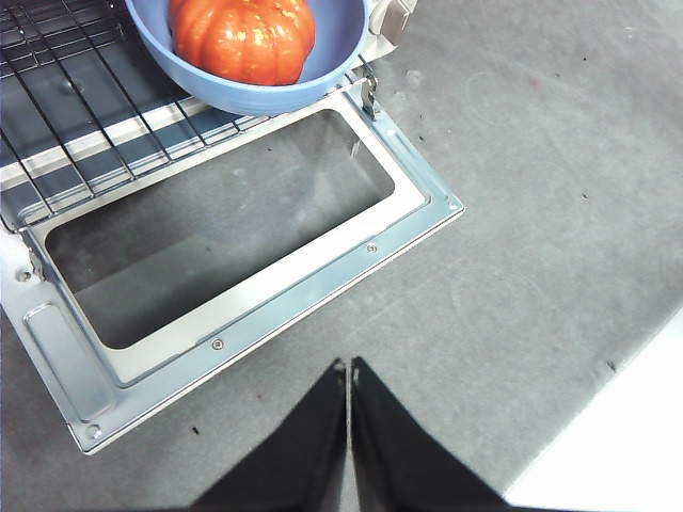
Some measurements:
Am I, at my fingertips, closer than 70 centimetres to the blue bowl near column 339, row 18?
a: No b: Yes
Answer: b
To center the pumpkin on the gripper's axis, what sideways and vertical motion is required?
a: 6 centimetres to the left, 9 centimetres down b: 6 centimetres to the right, 9 centimetres up c: 6 centimetres to the right, 9 centimetres down d: 6 centimetres to the left, 9 centimetres up
Answer: d
distance from camera to the pumpkin?
a: 28 centimetres b: 84 centimetres c: 49 centimetres d: 16 centimetres
Answer: a
